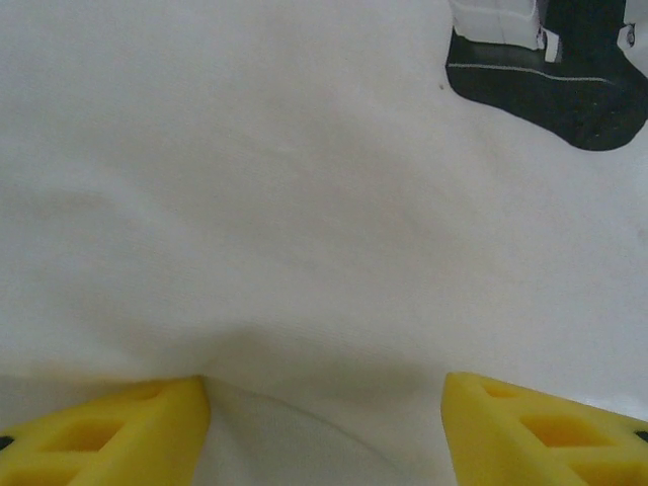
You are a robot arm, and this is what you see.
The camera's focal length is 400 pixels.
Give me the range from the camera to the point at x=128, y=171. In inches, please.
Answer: 3.2 in.
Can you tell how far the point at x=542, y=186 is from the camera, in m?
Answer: 0.119 m.
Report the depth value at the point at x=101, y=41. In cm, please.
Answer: 7.9 cm.
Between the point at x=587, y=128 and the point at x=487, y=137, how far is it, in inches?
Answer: 1.5 in.
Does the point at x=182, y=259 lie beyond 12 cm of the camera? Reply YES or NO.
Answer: NO.
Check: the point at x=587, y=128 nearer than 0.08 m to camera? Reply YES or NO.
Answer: NO.
